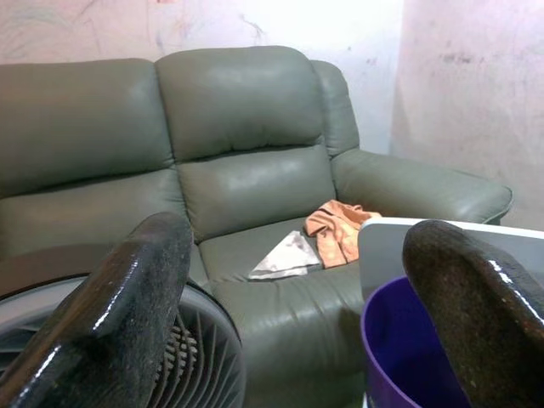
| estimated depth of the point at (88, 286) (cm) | 6 |
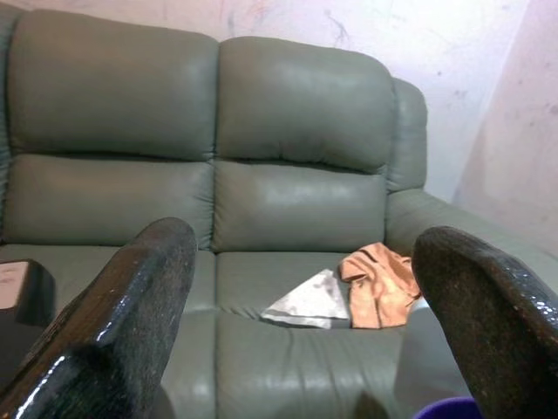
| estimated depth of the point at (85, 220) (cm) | 86 |
